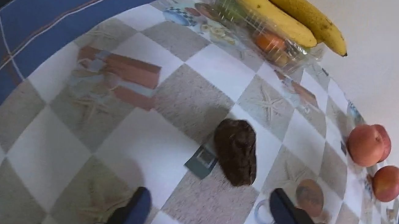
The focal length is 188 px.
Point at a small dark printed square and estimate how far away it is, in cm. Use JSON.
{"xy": [200, 162], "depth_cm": 15.5}
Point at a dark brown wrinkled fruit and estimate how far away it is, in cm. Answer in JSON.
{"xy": [235, 155], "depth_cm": 14.1}
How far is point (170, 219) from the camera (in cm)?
13.0
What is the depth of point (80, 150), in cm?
12.1
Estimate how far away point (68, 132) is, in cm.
12.0
